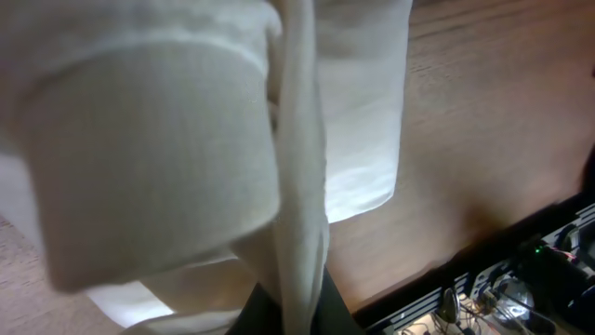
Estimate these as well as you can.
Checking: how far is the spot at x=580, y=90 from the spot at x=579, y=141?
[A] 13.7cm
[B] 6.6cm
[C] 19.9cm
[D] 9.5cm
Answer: D
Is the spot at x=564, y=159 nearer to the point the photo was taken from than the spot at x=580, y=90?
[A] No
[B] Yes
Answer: A
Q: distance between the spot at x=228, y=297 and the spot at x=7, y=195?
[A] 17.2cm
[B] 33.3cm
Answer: A
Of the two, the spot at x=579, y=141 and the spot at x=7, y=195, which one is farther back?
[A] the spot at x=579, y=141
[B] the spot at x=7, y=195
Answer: A
